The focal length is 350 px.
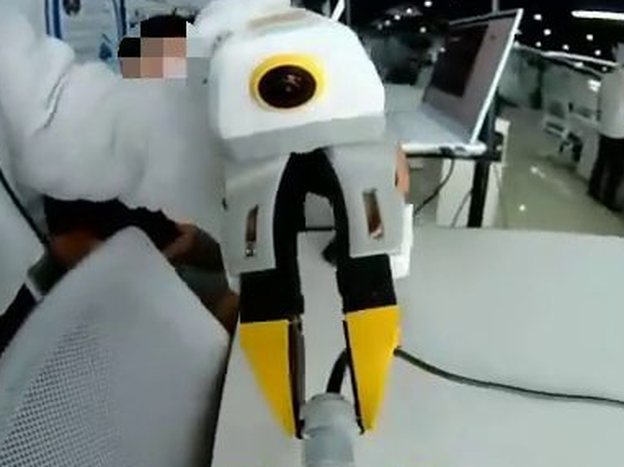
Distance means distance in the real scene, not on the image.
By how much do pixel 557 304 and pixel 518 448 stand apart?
0.24 meters

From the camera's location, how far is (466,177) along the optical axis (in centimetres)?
179.6

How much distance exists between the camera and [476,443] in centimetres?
23.0

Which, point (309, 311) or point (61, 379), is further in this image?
point (309, 311)

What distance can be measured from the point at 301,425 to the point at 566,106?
4343mm

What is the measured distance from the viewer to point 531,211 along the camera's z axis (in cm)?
238.9

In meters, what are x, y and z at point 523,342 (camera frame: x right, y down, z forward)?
(0.240, 0.111, 0.325)

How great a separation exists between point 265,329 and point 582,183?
4.07 meters

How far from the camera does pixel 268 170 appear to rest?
15.7 centimetres

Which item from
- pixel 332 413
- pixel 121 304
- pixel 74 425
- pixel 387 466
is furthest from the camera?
pixel 121 304

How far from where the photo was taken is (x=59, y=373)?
0.19m

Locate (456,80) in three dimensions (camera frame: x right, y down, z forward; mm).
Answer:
(259, -297, 565)

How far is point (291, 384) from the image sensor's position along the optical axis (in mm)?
128

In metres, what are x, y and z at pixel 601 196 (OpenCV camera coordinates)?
(2.772, -0.552, 2.511)

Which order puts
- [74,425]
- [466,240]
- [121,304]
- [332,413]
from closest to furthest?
[332,413] → [74,425] → [121,304] → [466,240]

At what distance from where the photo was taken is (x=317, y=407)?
0.385ft

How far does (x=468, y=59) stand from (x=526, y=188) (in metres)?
2.78

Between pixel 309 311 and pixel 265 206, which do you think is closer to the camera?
pixel 265 206

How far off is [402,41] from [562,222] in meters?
3.56

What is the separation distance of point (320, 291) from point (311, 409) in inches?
12.19

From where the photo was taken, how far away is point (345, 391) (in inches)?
11.62

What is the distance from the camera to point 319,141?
0.455 feet

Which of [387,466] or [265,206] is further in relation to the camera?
[387,466]
